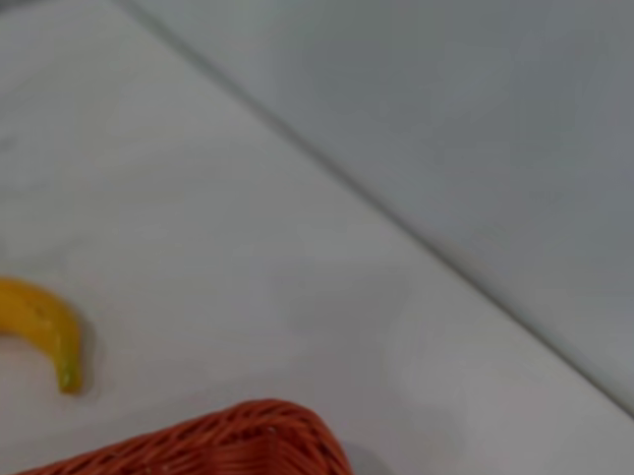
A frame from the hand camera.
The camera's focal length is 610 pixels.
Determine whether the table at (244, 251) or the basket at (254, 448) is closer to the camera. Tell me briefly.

The basket is nearer.

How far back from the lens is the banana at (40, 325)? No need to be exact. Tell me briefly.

Somewhere near 38 centimetres.

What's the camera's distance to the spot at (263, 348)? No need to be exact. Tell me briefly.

Maybe 40 centimetres.

